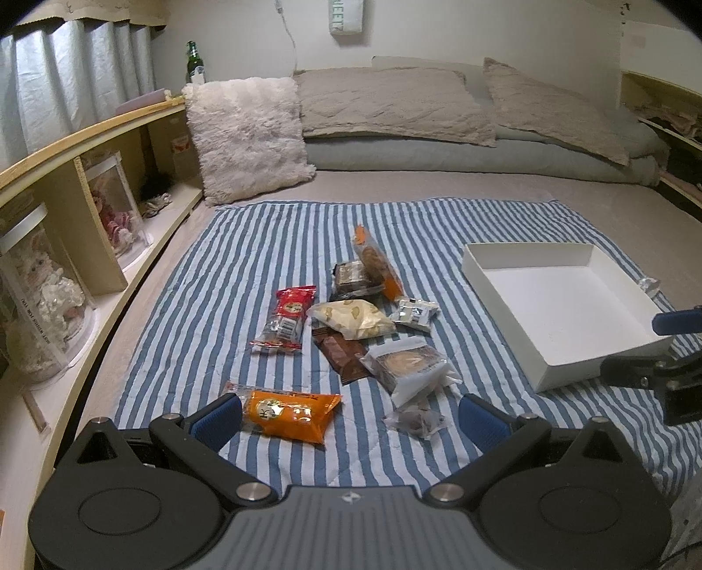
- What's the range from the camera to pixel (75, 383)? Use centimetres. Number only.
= 32.6
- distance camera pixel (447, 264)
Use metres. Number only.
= 0.553
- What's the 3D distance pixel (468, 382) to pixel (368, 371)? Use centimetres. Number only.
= 12.0
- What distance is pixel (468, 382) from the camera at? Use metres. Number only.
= 0.361
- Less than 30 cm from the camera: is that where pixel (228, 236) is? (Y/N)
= N
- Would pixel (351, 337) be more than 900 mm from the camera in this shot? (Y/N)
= N
